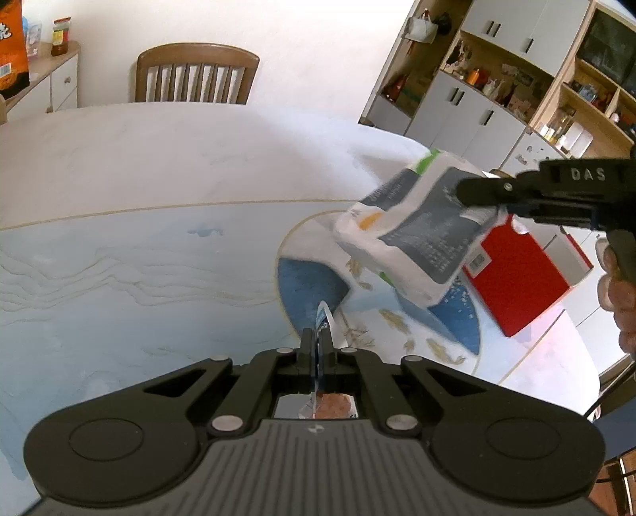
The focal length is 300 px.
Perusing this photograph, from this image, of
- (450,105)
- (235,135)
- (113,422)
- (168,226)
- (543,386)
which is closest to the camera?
(113,422)

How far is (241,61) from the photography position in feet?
2.87

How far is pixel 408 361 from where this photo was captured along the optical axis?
91mm

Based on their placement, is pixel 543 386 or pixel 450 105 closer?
pixel 543 386

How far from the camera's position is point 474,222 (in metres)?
0.18

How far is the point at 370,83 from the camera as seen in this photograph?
4.016 ft

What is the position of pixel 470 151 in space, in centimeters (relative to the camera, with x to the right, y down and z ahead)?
(123.0, -91.5, 201.1)

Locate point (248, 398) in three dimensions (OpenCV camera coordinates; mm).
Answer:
(-17, 33, 68)

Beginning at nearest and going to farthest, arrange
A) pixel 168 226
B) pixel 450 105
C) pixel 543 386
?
pixel 168 226 → pixel 543 386 → pixel 450 105

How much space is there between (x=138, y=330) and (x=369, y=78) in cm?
143.1

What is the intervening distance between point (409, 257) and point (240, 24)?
1.12 m

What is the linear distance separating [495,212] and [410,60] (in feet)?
10.47

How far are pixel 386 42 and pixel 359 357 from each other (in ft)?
4.79

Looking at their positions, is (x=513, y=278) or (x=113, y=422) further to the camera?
(x=513, y=278)

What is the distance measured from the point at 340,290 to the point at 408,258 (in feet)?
0.37

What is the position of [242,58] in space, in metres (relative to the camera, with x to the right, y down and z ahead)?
(-0.267, -0.754, 0.868)

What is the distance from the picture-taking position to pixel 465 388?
7.3cm

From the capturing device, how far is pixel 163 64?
72.4cm

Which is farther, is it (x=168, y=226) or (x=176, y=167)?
(x=176, y=167)

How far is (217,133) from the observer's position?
0.41 meters

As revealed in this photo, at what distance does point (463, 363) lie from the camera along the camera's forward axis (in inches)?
10.67

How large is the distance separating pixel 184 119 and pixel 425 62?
2890 mm

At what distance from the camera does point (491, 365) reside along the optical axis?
0.925 ft
